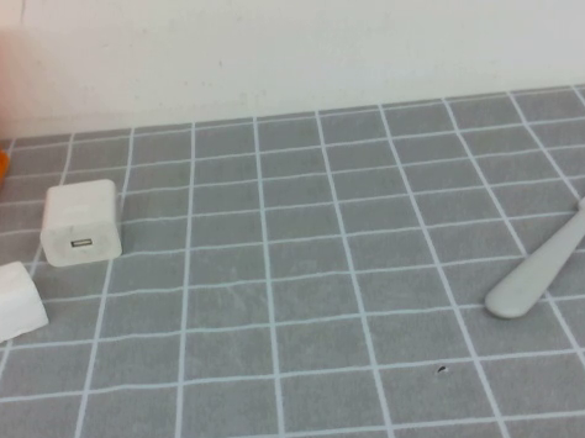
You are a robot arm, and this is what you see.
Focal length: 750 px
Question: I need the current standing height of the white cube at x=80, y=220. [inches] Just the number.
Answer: 1.1

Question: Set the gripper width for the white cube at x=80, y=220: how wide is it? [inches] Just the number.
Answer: 1.9

